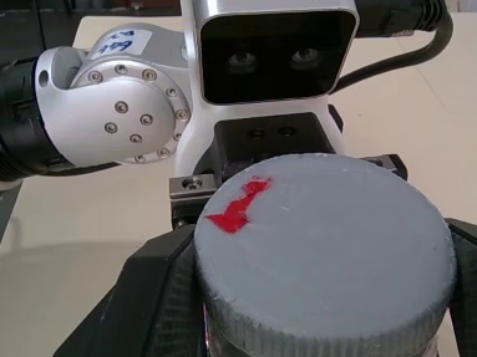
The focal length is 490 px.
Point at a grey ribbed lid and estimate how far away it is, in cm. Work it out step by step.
Pixel: (325, 256)
Opposite edges: (198, 265), (455, 265)
Size in the image = 455 - 198 = 257 px
True size ≈ 4.4 cm
Distance from the camera = focal length * true size / size in the image = 490 * 4.4 / 257 = 8.4 cm
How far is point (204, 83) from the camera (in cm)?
14.9
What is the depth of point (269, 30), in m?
0.129
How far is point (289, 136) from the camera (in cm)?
16.9
